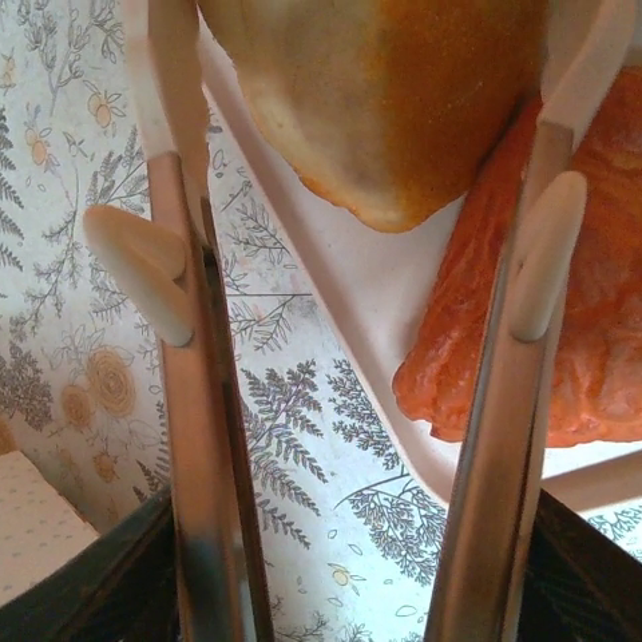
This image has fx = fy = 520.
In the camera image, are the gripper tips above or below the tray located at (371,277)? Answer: below
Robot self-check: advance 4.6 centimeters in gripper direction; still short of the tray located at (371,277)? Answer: yes
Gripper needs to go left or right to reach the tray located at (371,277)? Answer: right
